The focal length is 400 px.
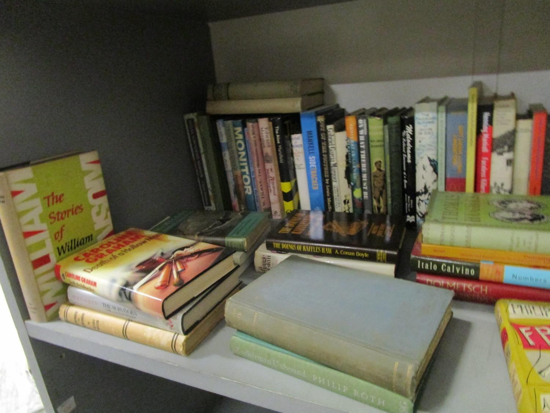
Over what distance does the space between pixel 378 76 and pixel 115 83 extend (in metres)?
0.59

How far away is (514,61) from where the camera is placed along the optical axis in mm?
810

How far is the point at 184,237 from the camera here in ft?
2.69

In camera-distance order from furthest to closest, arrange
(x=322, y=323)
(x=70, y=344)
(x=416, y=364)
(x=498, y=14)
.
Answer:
1. (x=498, y=14)
2. (x=70, y=344)
3. (x=322, y=323)
4. (x=416, y=364)

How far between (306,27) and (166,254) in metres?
0.65

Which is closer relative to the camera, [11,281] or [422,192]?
[11,281]

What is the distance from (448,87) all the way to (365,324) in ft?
2.01

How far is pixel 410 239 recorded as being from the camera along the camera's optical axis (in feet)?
2.65

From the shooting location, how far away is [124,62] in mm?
834

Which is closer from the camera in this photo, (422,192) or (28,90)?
(28,90)

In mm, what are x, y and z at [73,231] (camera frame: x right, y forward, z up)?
(-356, 703, -43)

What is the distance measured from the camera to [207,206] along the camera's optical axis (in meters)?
1.03

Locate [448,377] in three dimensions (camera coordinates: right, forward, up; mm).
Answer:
(214, 493, -212)

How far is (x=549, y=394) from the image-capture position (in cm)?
41

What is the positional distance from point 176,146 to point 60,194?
355 millimetres

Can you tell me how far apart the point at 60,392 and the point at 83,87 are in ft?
1.92

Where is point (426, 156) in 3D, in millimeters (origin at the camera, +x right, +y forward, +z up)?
(293, 770, 96)

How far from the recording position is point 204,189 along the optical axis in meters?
1.01

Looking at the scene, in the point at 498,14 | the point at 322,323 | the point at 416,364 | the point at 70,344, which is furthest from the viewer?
the point at 498,14

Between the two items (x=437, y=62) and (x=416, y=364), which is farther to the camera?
(x=437, y=62)

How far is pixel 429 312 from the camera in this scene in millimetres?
535

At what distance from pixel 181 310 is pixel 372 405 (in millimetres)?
292

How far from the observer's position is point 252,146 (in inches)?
36.0
